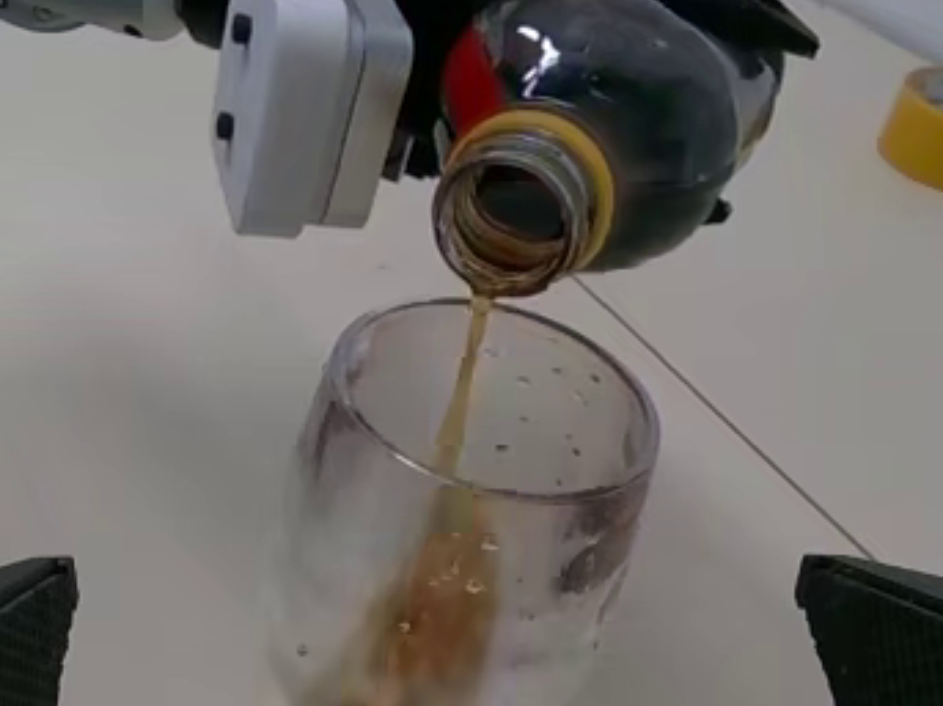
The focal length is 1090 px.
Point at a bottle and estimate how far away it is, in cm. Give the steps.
Position in the image: (600, 119)
Opposite edges: (440, 86), (711, 213)
Size in the image = √((711 - 440)² + (213 - 86)²) = 299 px
True size ≈ 5.3 cm
Distance = focal length · true size / size in the image = 1090 · 5.3 / 299 = 19.3 cm
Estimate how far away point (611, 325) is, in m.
0.481
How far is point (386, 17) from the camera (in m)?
0.184
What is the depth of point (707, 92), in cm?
18.2
